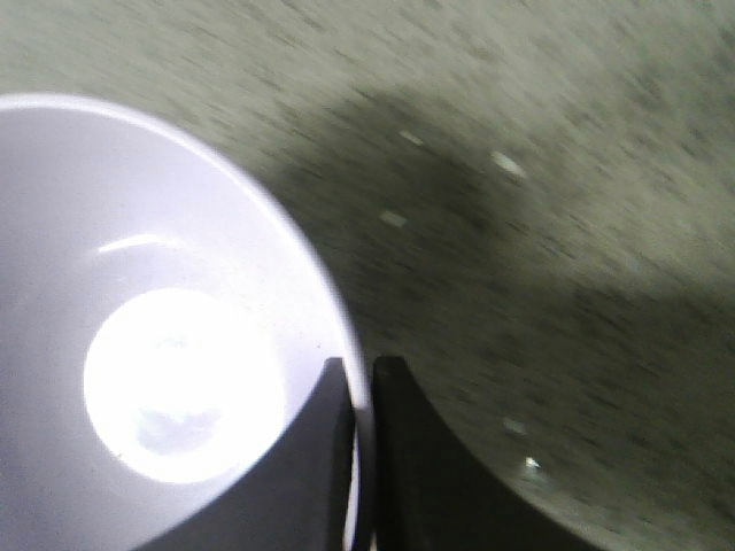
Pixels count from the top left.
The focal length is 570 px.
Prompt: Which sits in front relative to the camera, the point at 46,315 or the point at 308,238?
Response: point at 46,315

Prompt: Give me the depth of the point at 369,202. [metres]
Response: 0.188

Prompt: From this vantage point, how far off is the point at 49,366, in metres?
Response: 0.165

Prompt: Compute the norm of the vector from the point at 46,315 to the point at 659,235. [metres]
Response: 0.173

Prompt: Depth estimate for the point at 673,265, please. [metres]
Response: 0.157

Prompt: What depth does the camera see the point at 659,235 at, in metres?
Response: 0.159

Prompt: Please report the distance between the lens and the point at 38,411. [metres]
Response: 0.164

